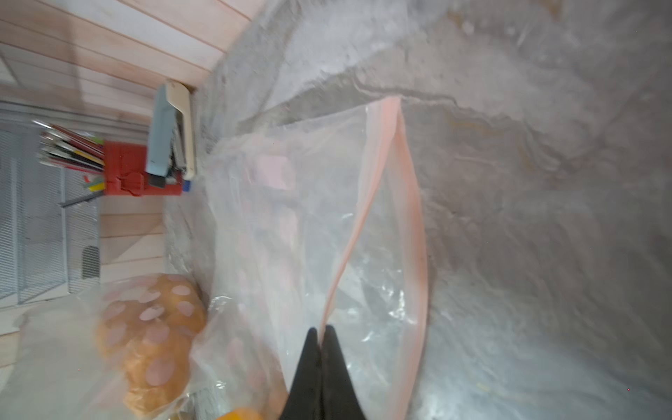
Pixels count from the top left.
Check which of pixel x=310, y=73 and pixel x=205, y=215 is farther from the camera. pixel x=205, y=215
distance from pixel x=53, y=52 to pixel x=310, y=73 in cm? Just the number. 43.1
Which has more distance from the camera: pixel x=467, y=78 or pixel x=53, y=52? pixel x=53, y=52
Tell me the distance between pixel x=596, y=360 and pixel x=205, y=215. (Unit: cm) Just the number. 40.6
